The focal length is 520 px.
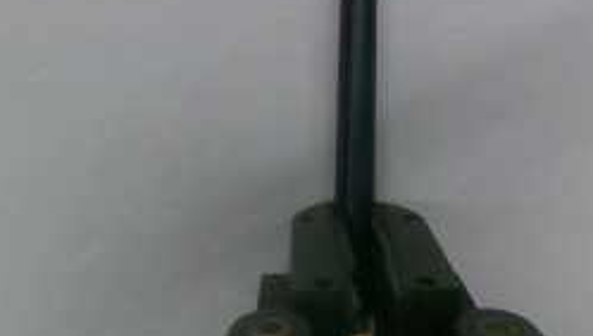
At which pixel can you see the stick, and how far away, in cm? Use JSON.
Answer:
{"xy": [353, 82], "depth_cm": 10.0}

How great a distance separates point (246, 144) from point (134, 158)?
23mm

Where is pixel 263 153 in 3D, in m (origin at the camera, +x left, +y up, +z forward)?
(0.007, 0.003, 0.107)

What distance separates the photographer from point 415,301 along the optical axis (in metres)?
0.070

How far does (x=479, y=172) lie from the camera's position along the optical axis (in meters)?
0.109

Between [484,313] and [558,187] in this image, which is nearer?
[484,313]

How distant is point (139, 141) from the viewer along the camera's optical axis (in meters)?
0.106

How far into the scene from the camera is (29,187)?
0.347 feet

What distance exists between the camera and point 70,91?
0.104 meters

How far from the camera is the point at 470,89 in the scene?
0.107m

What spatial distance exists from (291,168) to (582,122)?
2.45 inches

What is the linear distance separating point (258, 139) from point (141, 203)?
2.8 centimetres

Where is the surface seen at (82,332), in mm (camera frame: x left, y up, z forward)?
(46, -36, 109)

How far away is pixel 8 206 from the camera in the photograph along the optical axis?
0.347 ft

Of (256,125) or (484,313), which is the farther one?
(256,125)

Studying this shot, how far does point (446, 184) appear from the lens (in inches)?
4.31

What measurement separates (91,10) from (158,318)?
0.210 ft
